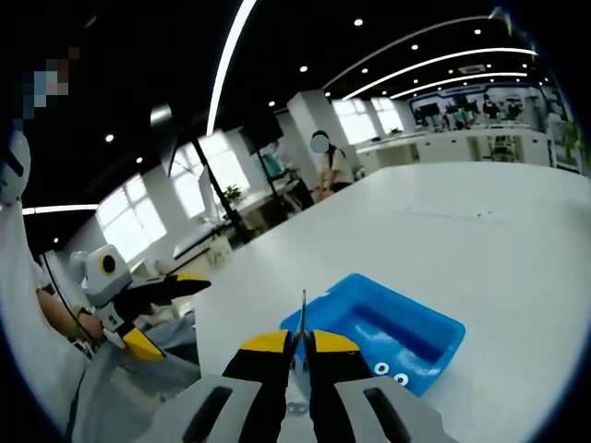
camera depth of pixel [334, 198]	0.84 m
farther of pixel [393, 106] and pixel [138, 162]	pixel [393, 106]
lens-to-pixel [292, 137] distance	4.38 m
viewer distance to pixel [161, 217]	3.50 m
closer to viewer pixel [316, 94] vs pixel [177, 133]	pixel [177, 133]
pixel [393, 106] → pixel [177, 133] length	7.22 m
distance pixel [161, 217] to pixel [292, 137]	3.62 m
